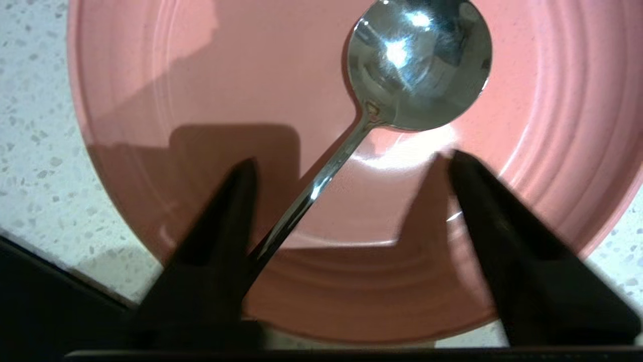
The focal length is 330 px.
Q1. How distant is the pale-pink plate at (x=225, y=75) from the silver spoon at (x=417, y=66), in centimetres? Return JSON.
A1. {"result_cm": 7.4}

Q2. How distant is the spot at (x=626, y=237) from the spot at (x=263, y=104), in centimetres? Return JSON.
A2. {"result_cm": 15.9}

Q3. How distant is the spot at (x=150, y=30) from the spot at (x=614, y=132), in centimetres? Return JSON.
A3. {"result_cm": 17.8}

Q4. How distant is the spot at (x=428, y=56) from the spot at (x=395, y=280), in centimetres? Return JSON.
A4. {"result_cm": 8.7}

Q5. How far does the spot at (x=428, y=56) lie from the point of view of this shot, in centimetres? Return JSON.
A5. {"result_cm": 12.1}

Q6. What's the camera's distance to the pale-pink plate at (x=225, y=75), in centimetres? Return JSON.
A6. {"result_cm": 12.8}

